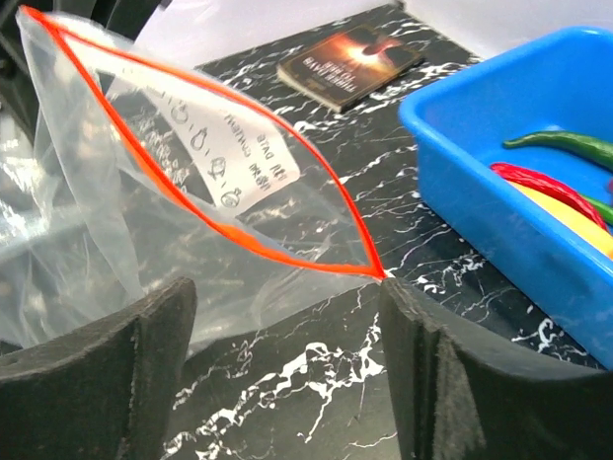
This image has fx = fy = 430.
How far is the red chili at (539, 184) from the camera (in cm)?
45.7
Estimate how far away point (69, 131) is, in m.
0.199
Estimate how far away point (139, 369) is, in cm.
9.7
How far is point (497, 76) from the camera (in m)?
0.489
